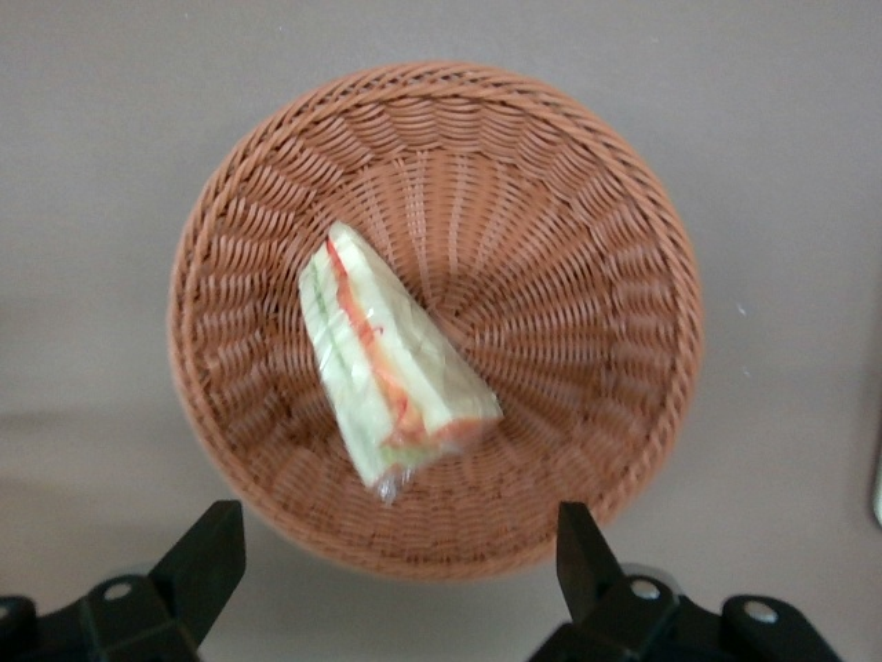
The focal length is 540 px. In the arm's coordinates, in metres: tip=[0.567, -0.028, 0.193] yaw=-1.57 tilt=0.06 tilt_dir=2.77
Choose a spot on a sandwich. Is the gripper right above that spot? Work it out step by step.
Sandwich: at (392, 366)
Going straight down, the gripper lands at: (418, 428)
Gap right in the image ≈ -0.013 m
Gap up in the image ≈ 0.021 m
Image right, in the arm's axes = (cos(yaw), sin(yaw)) = (cos(-1.57), sin(-1.57)) = (0.001, -1.000)
Image up, in the arm's axes = (-sin(yaw), cos(yaw)) = (1.000, 0.001)
Move = gap right × image right + gap up × image up = -0.013 × (0.001, -1.000) + 0.021 × (1.000, 0.001) = (0.021, 0.013) m
Goal = tip + move = (0.567, -0.028) + (0.021, 0.013) = (0.588, -0.015) m
Distance to move = √(0.021² + 0.013²) = 0.025 m
Lined up (within 0.02 m)? 0.025 ≥ 0.02, so no
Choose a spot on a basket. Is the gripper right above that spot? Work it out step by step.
Basket: at (551, 275)
Going straight down, the gripper lands at: (418, 428)
Gap right in the image ≈ 0.074 m
Gap up in the image ≈ 0.051 m
Image right, in the arm's axes = (cos(yaw), sin(yaw)) = (cos(-1.57), sin(-1.57)) = (0.001, -1.000)
Image up, in the arm's axes = (-sin(yaw), cos(yaw)) = (1.000, 0.001)
Move = gap right × image right + gap up × image up = 0.074 × (0.001, -1.000) + 0.051 × (1.000, 0.001) = (0.051, -0.074) m
Goal = tip + move = (0.567, -0.028) + (0.051, -0.074) = (0.618, -0.102) m
Distance to move = √(0.051² + (-0.074)²) = 0.090 m
Lined up (within 0.02 m)? 0.090 ≥ 0.02, so no
